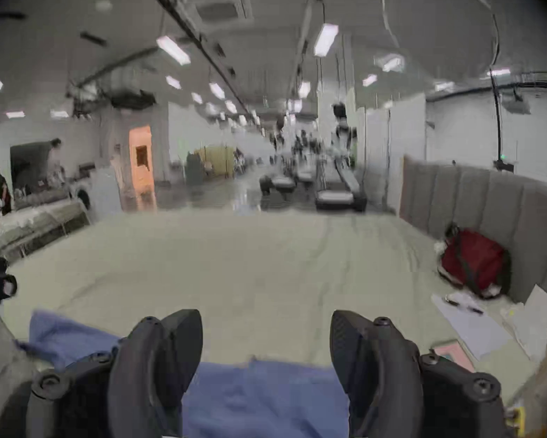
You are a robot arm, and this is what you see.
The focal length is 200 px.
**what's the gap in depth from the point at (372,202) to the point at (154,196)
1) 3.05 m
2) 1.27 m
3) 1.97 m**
2

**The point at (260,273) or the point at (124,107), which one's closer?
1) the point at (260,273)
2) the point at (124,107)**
1

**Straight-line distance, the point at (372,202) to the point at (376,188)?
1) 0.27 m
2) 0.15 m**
1

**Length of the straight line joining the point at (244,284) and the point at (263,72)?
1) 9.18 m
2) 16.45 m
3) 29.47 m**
1

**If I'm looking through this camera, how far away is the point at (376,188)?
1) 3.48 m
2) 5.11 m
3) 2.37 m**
1

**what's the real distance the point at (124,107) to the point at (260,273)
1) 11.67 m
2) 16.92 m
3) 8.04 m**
3

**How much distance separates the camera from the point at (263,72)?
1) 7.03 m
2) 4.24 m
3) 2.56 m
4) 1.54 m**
1

